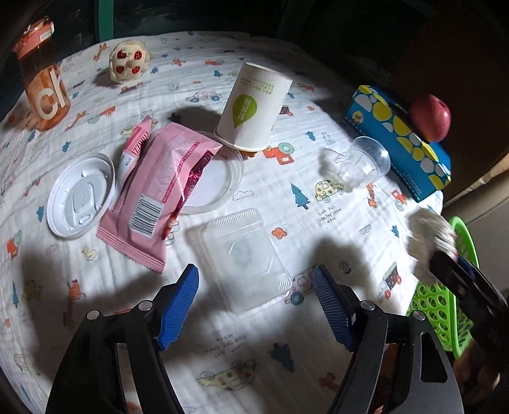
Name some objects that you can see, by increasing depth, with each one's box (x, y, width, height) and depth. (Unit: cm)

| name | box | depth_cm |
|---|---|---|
| pink snack package | [97, 123, 125, 150] | 13.9 |
| pink snack package | [112, 116, 40, 90] | 14.4 |
| white paper cup | [216, 63, 76, 89] | 15.9 |
| clear plastic container | [203, 208, 88, 106] | 16.3 |
| clear plastic container | [180, 131, 64, 83] | 19.6 |
| clear plastic cup | [333, 136, 58, 52] | 20.4 |
| blue tissue box | [345, 85, 106, 117] | 26.9 |

